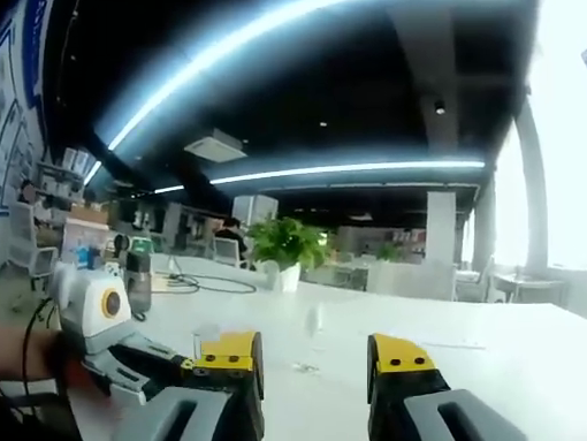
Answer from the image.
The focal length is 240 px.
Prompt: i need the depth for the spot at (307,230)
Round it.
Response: 102 cm.

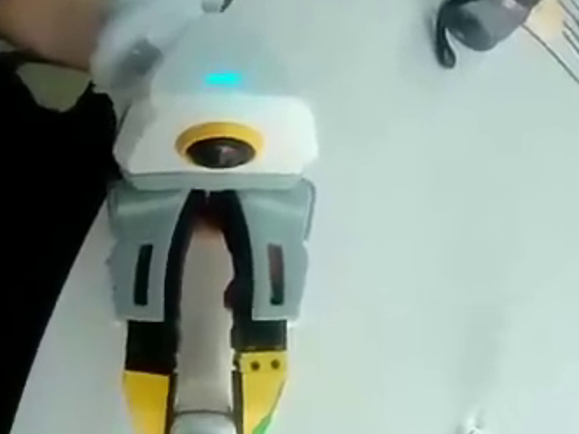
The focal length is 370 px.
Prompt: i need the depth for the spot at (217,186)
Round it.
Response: 16 cm.

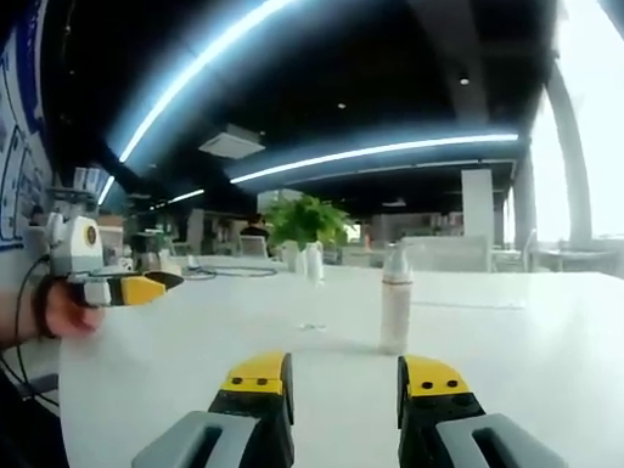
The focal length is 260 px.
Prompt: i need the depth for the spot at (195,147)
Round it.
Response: 417 cm.

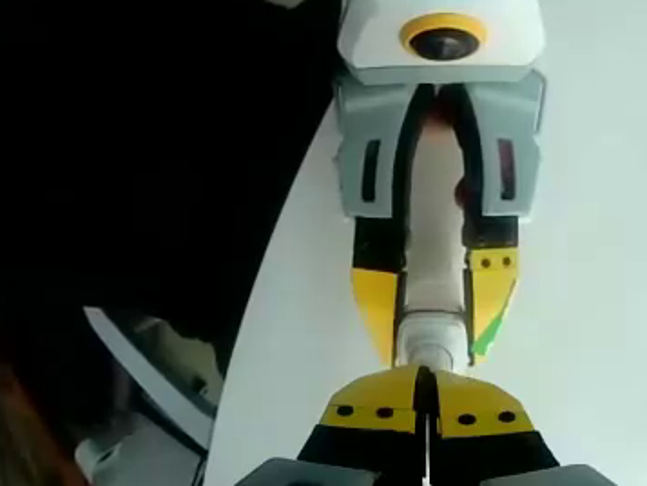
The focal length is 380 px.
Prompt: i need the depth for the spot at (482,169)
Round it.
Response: 15 cm.

